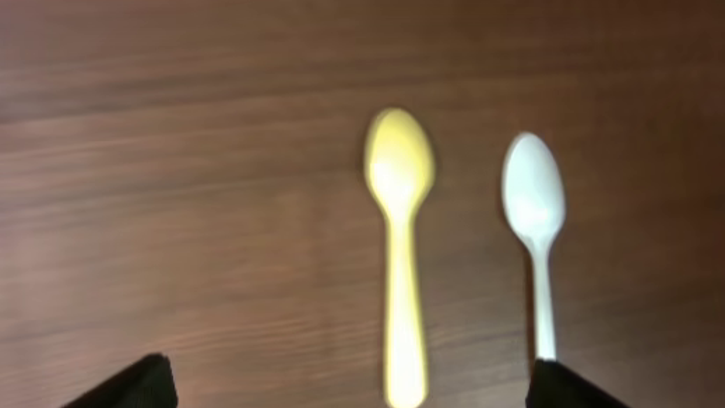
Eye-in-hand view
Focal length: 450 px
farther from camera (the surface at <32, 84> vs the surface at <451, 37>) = the surface at <451, 37>
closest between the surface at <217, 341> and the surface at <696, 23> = the surface at <217, 341>
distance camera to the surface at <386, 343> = 0.243 m
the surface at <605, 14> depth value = 0.262 m
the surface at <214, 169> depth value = 0.221 m
